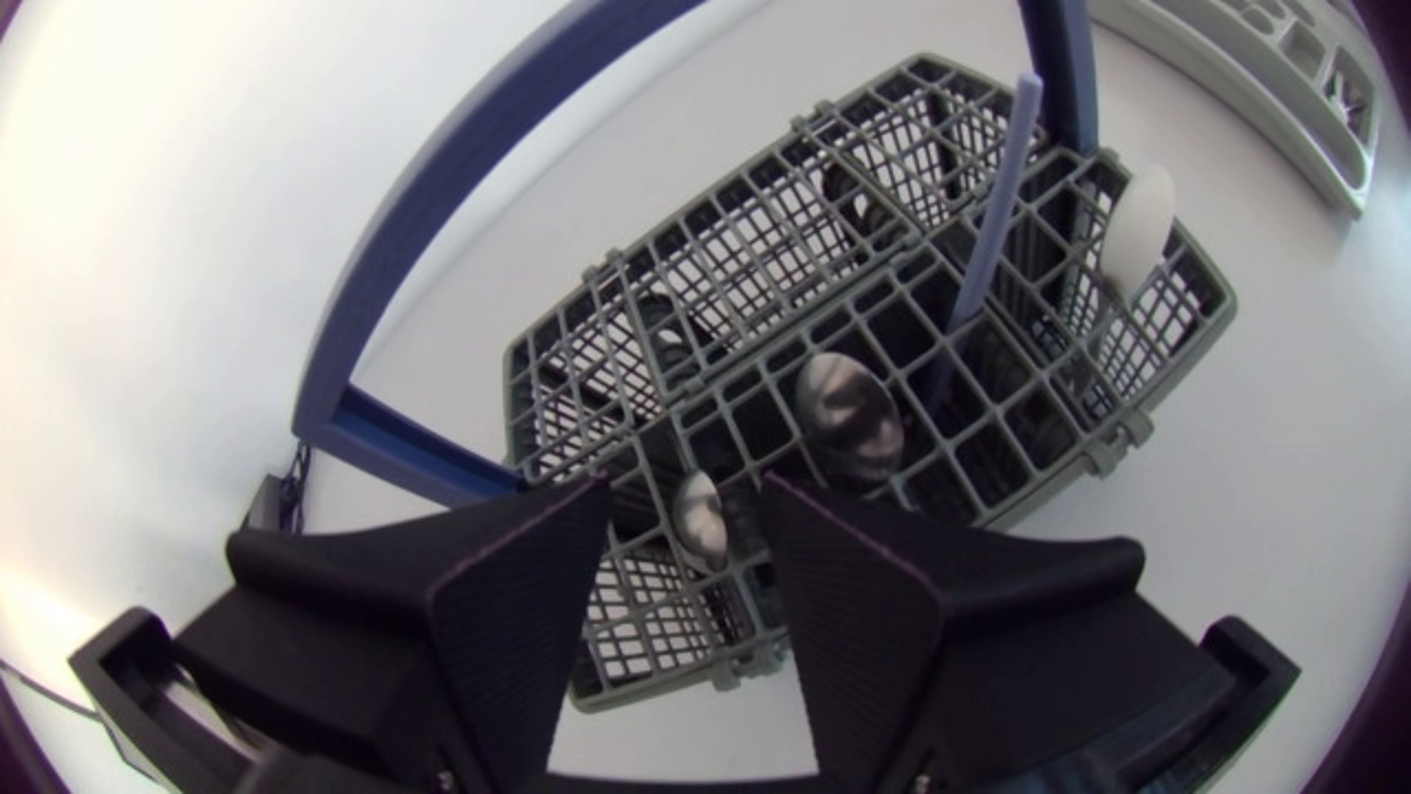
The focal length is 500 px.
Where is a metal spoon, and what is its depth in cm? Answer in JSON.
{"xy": [845, 406], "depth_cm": 9.9}
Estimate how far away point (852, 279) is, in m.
0.129
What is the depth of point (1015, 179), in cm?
6.8
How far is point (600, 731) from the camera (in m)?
0.226
